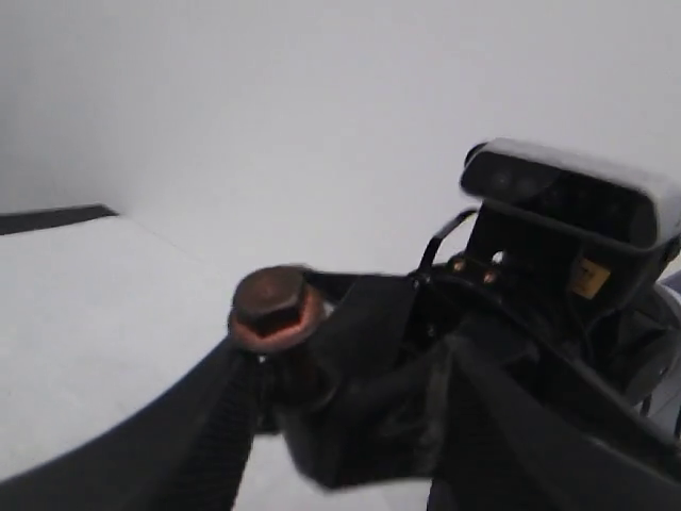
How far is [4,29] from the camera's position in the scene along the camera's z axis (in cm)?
72.0

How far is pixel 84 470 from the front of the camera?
0.213 feet

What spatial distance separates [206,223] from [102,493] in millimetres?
655

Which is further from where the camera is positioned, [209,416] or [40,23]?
[40,23]

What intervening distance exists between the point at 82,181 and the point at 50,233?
12.7cm

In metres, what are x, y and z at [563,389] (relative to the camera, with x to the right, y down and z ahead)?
(0.065, 0.046, 0.155)

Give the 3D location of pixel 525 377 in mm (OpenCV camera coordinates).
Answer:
(54, 43, 156)

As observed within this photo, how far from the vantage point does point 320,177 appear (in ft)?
2.040

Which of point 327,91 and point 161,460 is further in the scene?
point 327,91

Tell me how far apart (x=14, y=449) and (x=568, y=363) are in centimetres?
39.0

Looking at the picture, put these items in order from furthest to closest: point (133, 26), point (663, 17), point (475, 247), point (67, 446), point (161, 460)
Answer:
point (133, 26) → point (663, 17) → point (67, 446) → point (475, 247) → point (161, 460)

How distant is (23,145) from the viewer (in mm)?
767

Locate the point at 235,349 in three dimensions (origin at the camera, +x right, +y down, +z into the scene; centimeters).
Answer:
(-2.1, 2.3, 10.5)

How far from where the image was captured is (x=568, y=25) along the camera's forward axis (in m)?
0.488

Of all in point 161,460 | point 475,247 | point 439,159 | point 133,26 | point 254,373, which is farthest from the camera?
point 133,26

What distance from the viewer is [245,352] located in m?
0.108

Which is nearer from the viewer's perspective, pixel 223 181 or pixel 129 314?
pixel 129 314

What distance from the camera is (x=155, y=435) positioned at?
0.245 ft

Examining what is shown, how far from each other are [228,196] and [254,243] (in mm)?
69

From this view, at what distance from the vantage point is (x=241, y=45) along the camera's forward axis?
61.0 cm

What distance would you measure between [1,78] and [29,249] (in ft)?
1.004

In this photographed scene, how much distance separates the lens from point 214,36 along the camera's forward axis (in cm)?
61.9

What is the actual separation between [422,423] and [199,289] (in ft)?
1.979
